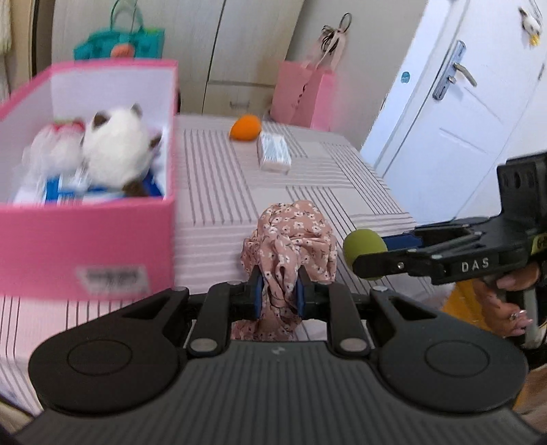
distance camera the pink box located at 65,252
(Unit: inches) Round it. Its depth is about 4 in.
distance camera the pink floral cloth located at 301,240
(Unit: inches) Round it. Its depth is about 6 in.
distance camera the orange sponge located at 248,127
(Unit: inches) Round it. Its depth is about 15 in.
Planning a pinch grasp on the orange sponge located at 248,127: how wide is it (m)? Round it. 0.05 m wide.
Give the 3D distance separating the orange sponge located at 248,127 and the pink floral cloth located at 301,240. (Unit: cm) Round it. Approximately 28 cm.
